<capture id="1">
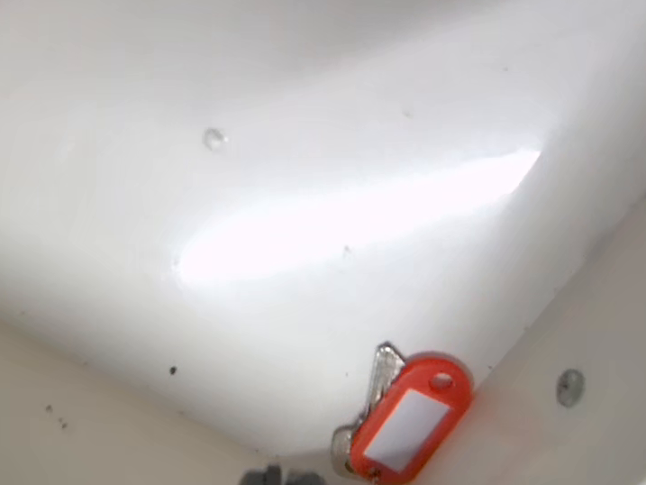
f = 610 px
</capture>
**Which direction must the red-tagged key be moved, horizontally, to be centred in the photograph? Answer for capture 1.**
left

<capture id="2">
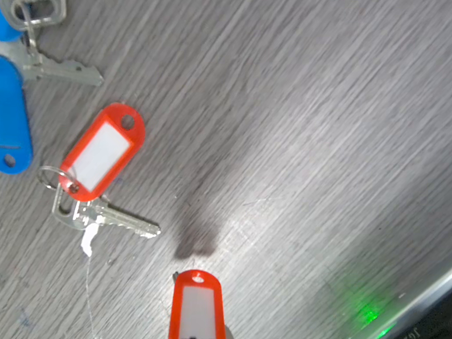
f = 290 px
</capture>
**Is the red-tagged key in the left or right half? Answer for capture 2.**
left

